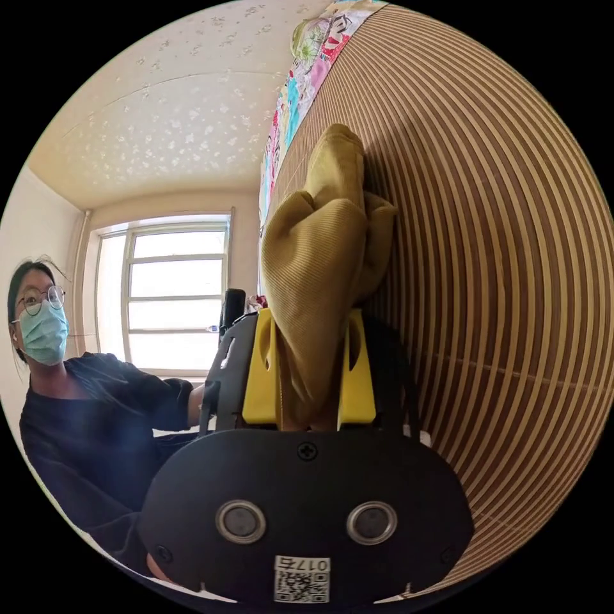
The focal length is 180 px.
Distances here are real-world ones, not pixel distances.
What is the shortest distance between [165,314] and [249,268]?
1.17 metres

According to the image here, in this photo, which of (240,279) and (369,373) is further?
(240,279)

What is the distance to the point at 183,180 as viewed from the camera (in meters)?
1.32

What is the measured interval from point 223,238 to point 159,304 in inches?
43.42

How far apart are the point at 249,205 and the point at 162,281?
1345 mm

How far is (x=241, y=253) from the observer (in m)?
1.76

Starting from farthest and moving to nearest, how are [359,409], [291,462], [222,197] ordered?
[222,197] > [359,409] > [291,462]

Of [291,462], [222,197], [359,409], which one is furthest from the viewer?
[222,197]

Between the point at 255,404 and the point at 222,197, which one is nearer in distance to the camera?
the point at 255,404

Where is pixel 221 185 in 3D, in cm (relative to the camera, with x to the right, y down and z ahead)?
(-92.9, -139.7, 156.4)

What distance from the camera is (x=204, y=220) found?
1789 millimetres

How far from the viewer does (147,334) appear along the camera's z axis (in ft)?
5.48

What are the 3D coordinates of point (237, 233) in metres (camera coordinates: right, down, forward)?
(-0.729, -0.840, 1.735)

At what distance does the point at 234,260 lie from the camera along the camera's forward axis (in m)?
1.75

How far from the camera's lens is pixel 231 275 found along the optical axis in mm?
1757

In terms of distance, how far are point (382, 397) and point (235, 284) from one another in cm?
190.2

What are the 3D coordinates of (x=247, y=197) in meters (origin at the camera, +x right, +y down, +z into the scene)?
(-0.655, -1.287, 1.708)

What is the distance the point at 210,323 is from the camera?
1.90 m

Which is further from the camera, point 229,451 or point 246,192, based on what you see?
point 246,192

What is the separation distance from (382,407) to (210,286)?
216.1 cm

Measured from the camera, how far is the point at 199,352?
188.4 centimetres

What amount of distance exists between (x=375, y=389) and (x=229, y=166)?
2.04 m

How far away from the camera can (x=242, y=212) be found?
1722 mm
